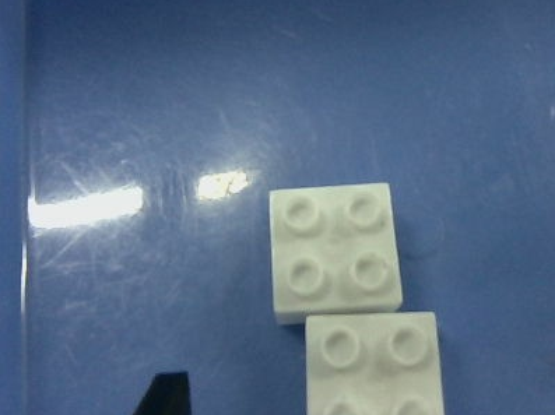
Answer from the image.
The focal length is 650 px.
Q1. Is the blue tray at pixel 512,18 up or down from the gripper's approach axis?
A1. Up

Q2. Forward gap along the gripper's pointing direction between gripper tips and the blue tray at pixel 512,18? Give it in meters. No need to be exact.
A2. About 0.07 meters

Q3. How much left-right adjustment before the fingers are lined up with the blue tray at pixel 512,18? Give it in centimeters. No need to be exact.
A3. 5 centimeters right

